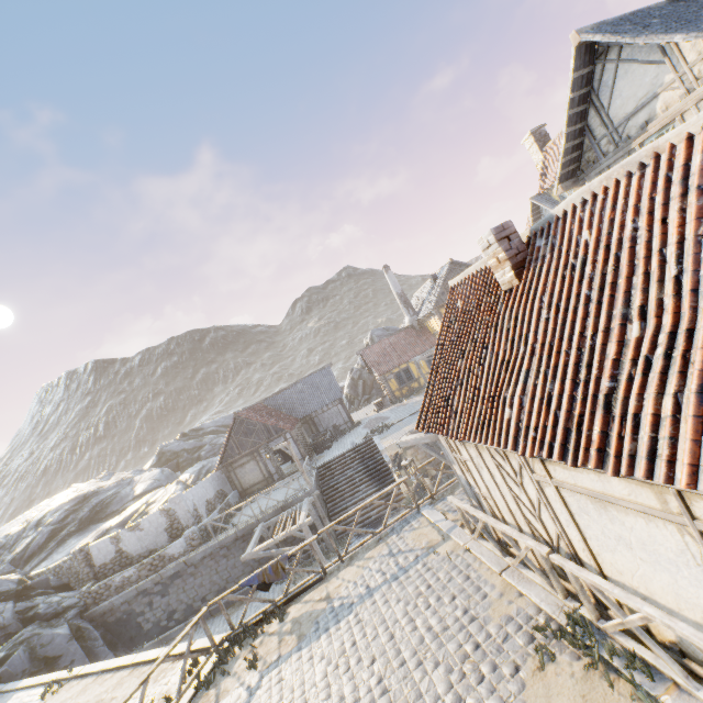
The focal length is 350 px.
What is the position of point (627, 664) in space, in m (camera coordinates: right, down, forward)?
(3.66, 4.14, 4.66)

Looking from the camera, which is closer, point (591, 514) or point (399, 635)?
point (591, 514)

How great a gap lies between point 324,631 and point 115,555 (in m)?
18.7

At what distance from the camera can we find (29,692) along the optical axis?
43.8ft

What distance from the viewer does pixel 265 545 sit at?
16.4 meters

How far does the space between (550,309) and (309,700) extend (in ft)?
27.9

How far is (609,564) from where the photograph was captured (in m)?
4.89

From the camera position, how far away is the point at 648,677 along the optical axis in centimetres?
441

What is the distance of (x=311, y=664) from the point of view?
7613 mm

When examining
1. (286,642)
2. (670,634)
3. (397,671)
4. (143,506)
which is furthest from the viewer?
(143,506)

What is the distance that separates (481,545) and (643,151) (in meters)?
8.21

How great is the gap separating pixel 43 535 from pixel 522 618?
34.8 m

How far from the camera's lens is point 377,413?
32031 mm

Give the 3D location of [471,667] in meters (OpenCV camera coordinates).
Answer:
(1.98, 5.20, 5.79)

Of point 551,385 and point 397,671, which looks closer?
point 551,385

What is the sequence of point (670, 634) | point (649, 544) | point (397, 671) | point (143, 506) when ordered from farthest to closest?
1. point (143, 506)
2. point (397, 671)
3. point (670, 634)
4. point (649, 544)

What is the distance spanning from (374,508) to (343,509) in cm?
194

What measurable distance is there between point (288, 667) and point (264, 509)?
13.9m

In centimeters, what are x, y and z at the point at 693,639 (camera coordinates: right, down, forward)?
(356, 300, 366)

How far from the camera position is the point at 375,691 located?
625cm

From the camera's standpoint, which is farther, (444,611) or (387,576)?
(387,576)

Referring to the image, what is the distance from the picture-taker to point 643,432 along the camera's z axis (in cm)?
368

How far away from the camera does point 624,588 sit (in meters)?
4.84
